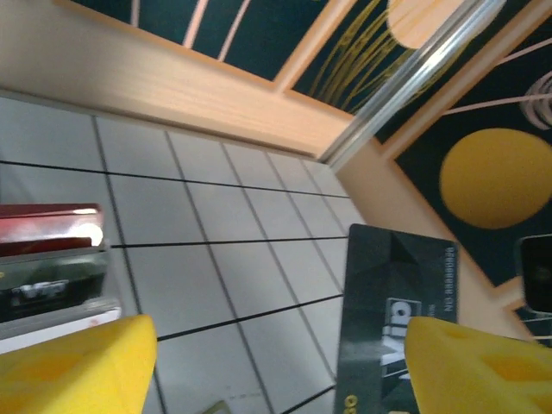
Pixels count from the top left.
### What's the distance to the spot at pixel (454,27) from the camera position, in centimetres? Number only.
62.6

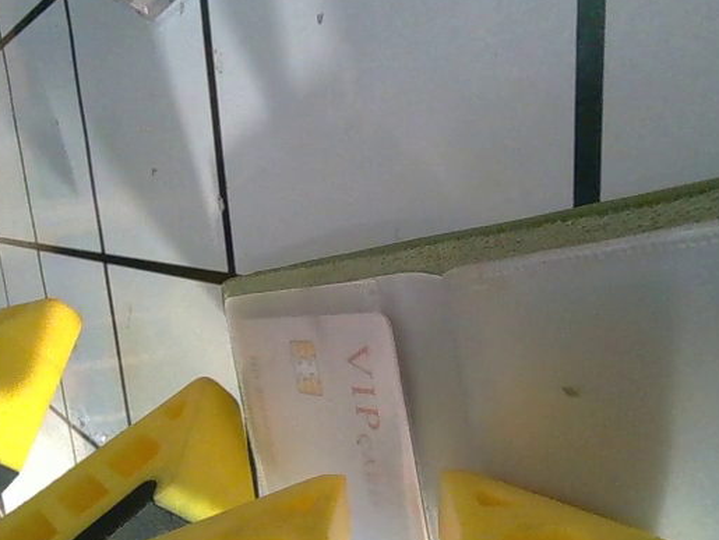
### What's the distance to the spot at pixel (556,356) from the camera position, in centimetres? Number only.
7.7

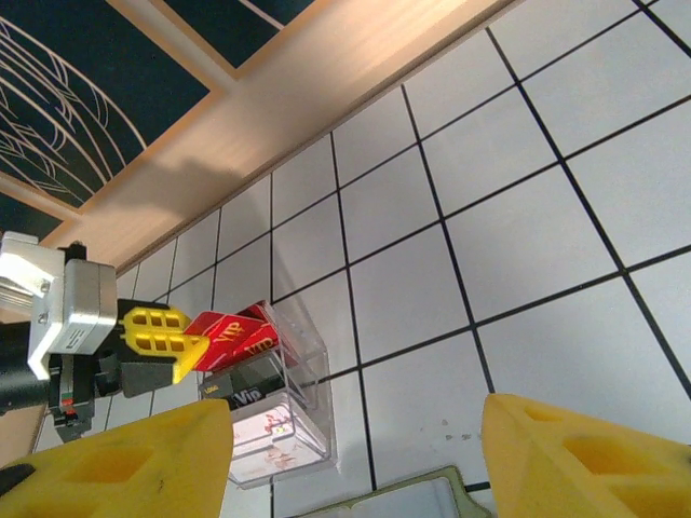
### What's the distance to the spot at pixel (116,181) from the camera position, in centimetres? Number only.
60.2

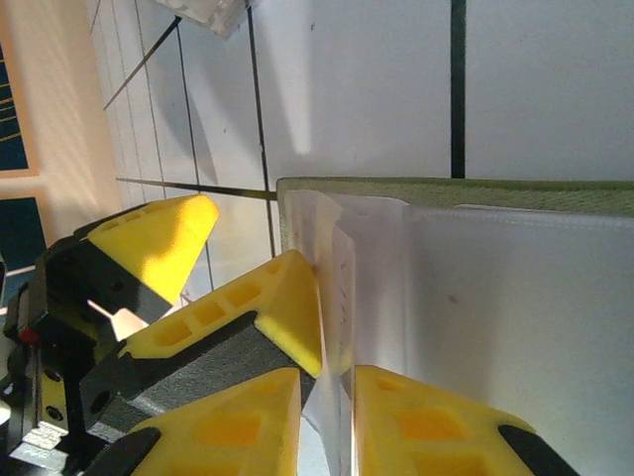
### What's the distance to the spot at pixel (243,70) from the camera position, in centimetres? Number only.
17.2

